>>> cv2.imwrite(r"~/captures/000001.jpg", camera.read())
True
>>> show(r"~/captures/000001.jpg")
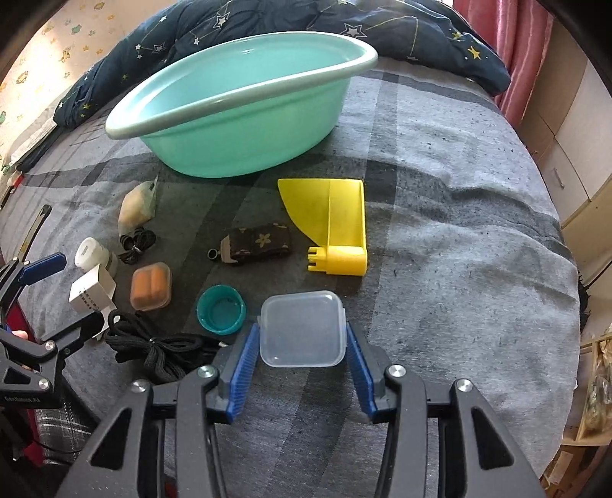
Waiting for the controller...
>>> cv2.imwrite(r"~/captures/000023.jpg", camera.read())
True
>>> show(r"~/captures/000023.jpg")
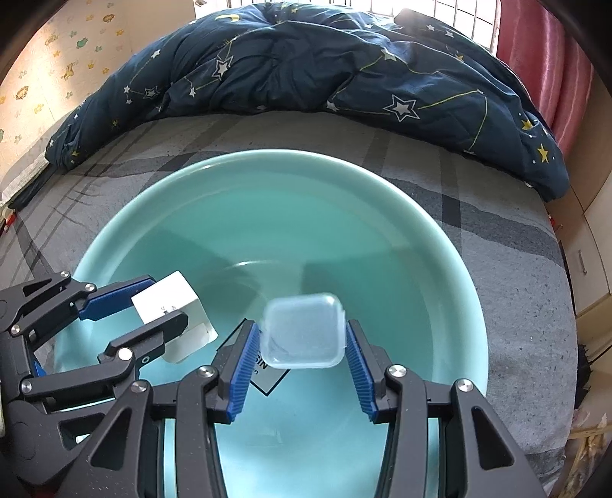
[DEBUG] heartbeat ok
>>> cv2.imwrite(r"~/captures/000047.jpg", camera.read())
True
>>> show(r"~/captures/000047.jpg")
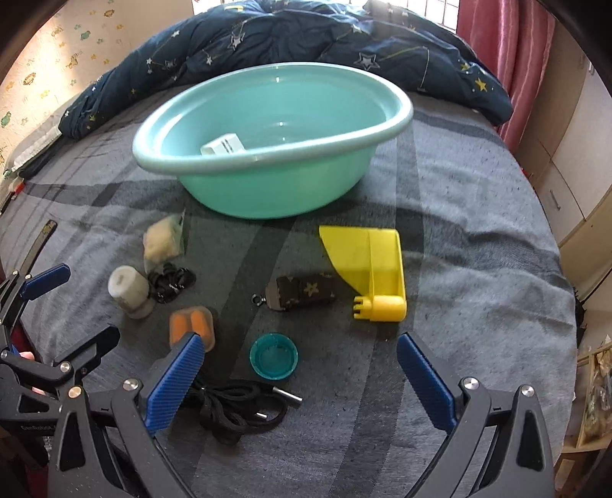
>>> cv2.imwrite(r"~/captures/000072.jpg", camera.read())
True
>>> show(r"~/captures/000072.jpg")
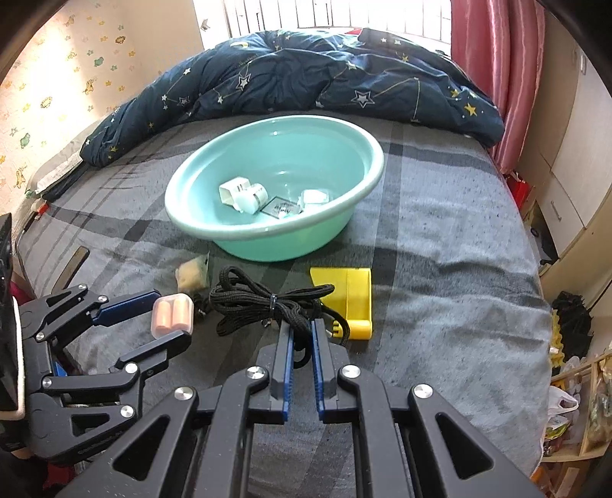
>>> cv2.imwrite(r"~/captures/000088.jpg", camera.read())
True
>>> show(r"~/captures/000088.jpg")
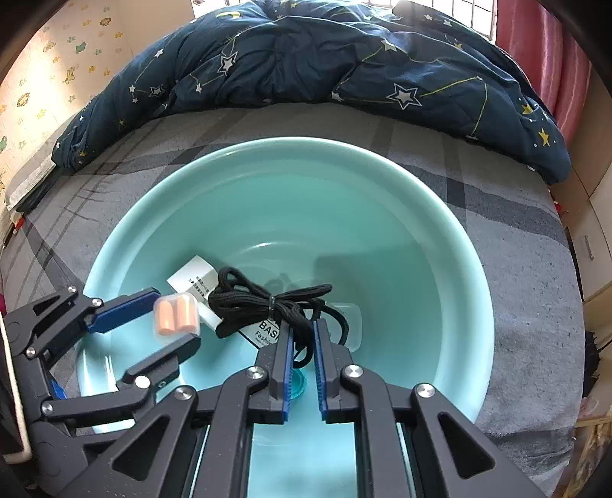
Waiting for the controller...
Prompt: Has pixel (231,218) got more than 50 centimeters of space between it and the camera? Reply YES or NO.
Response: NO

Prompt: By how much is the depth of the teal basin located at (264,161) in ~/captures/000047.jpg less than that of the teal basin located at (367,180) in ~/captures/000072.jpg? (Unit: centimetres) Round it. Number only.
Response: 8

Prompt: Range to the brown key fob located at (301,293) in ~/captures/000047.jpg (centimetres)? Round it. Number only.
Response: 16

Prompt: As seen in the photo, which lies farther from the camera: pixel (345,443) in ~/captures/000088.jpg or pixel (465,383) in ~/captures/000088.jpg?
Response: pixel (345,443) in ~/captures/000088.jpg

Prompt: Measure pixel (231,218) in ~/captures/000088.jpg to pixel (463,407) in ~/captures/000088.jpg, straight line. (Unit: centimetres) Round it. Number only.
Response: 22

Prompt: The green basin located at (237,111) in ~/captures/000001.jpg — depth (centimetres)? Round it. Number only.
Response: 12

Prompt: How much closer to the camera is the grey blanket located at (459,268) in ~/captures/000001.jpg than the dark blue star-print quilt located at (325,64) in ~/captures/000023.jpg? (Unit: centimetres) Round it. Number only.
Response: 14

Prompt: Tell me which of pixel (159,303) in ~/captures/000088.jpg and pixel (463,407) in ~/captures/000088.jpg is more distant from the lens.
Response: pixel (159,303) in ~/captures/000088.jpg

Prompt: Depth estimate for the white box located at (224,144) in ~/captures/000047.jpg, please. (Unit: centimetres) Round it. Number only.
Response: 23

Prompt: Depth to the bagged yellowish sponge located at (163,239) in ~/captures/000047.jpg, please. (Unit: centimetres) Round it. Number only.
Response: 18

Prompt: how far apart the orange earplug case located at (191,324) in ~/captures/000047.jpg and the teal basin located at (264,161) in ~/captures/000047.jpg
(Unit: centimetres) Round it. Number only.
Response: 11

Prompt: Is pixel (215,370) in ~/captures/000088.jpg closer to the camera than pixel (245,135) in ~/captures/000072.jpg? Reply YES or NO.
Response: YES

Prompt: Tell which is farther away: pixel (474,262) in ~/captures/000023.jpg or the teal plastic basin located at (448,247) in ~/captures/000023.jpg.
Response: pixel (474,262) in ~/captures/000023.jpg

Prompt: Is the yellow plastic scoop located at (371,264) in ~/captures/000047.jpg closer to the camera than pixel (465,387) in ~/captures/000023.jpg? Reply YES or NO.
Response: NO

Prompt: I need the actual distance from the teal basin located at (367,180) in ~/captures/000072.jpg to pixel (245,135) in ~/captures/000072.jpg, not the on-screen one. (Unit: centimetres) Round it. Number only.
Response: 24

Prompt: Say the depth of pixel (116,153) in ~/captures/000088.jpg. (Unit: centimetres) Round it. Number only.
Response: 46

